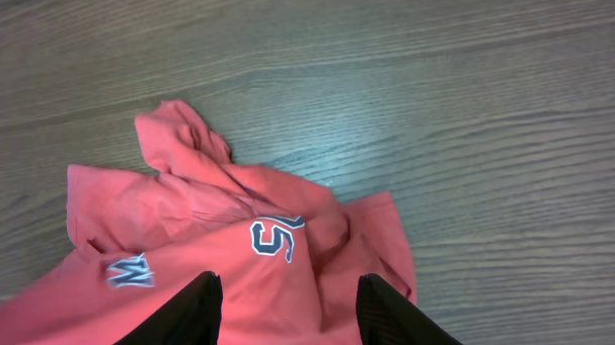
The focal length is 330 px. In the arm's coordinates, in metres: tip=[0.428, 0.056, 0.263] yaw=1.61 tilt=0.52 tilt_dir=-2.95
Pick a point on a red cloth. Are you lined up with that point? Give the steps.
Red cloth: pixel (181, 216)
Spot straight below the gripper: (309, 221)
Gap right in the image ≈ -0.140 m
Gap up in the image ≈ 0.005 m
Image right, in the arm's axes = (cos(yaw), sin(yaw)) = (cos(1.61), sin(1.61)) = (-0.039, 0.999)
Image up, in the arm's axes = (-sin(yaw), cos(yaw)) = (-0.999, -0.039)
Move = gap right · image right + gap up · image up = -0.140 · (-0.039, 0.999) + 0.005 · (-0.999, -0.039) = (0.000, -0.140) m
Target = tip + move = (0.428, 0.056) + (0.000, -0.140) = (0.428, -0.084) m
Length of the move = √(0.000² + (-0.140)²) = 0.140 m
Lined up (within 0.02 m)? 0.140 ≥ 0.02, so no
